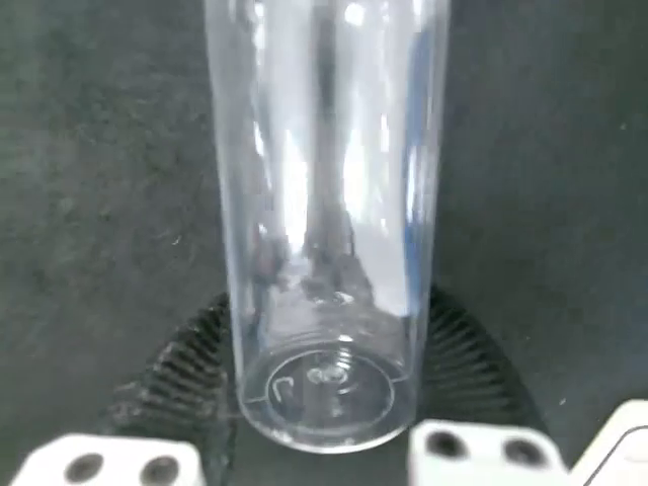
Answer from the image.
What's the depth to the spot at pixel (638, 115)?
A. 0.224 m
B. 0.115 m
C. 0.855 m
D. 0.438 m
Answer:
B
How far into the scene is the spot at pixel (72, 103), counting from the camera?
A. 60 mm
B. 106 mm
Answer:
B
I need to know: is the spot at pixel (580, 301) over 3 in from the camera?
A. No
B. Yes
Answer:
B
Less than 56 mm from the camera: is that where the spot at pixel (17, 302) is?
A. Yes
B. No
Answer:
B
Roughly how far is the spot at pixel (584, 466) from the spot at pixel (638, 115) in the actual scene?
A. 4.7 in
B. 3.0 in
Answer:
A
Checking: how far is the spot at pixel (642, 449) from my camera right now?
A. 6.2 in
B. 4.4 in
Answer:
A
